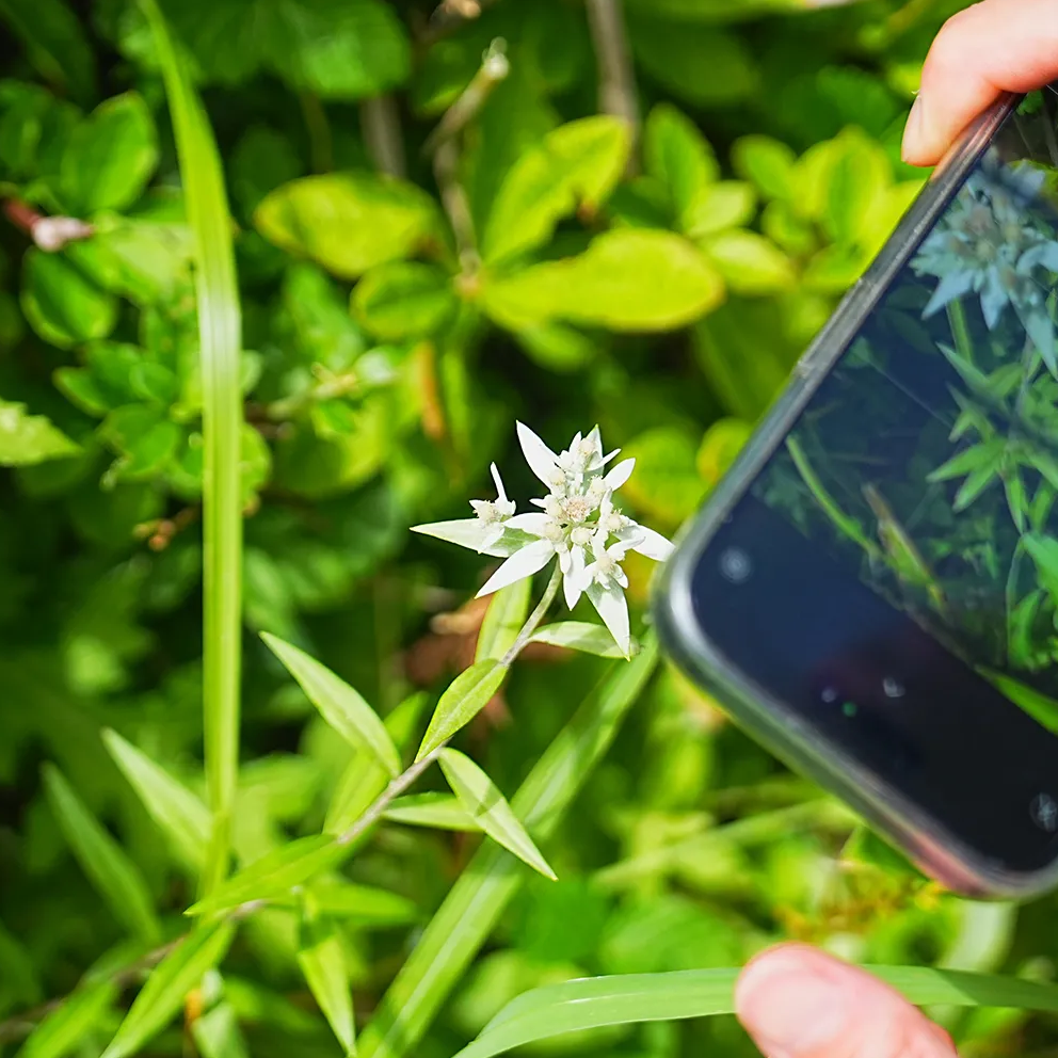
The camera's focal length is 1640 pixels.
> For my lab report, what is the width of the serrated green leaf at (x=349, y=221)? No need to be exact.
2 cm
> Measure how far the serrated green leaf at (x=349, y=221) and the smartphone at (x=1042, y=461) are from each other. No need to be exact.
16 cm
